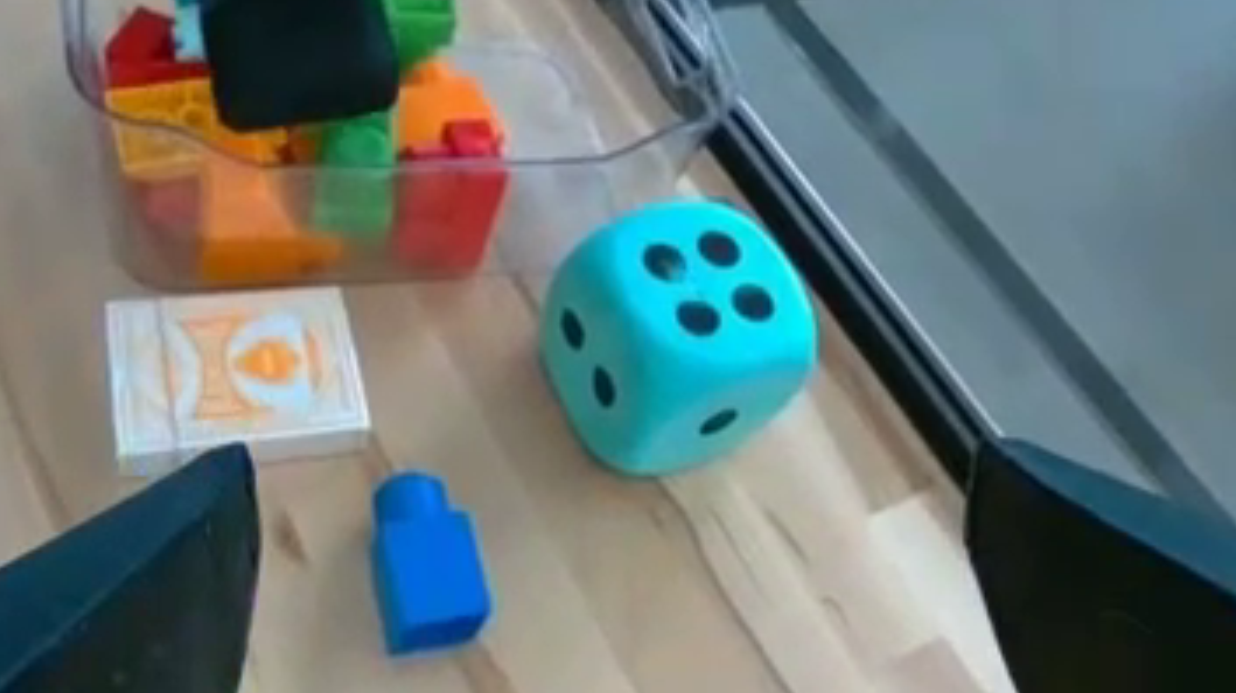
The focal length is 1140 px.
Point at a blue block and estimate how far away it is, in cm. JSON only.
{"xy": [435, 600], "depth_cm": 38.2}
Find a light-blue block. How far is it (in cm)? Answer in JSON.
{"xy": [674, 323], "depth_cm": 41.4}
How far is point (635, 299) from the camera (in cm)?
41.7
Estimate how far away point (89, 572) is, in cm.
7.7
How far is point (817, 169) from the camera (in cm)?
193.7
